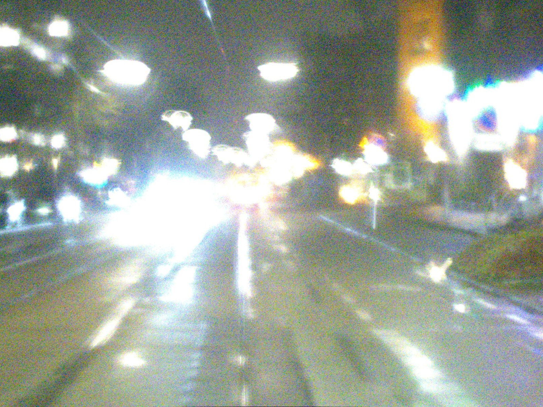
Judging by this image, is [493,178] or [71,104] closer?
[493,178]

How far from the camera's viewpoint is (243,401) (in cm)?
885

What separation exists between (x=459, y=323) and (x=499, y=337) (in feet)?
3.91

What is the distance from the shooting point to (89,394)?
8.97 metres

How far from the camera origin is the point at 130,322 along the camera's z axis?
541 inches

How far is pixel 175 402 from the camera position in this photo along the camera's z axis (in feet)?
28.2

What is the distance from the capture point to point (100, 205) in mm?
72300

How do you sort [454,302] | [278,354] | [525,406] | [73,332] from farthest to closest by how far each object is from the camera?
[454,302] → [73,332] → [278,354] → [525,406]

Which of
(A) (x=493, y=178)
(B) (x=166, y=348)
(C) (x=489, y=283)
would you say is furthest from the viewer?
(A) (x=493, y=178)

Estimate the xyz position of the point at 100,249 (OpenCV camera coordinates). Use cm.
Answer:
(-1068, 283, 7245)

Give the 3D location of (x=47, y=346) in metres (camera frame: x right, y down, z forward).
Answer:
(-2.23, 1.41, 11.54)

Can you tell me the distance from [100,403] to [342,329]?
16.5 ft

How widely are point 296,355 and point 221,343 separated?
1.13m

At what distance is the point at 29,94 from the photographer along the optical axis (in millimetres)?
48032

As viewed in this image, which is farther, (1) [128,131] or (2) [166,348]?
(1) [128,131]

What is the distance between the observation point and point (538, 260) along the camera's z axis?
759 inches

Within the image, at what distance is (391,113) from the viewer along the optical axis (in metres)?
40.1

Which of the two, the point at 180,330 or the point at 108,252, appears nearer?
the point at 180,330

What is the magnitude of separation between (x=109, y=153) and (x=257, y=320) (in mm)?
59310

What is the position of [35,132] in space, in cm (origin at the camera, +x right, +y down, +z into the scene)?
(-1002, -300, 4929)

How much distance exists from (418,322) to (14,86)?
3638cm

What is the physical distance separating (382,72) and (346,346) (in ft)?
95.7

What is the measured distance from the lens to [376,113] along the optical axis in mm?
40198
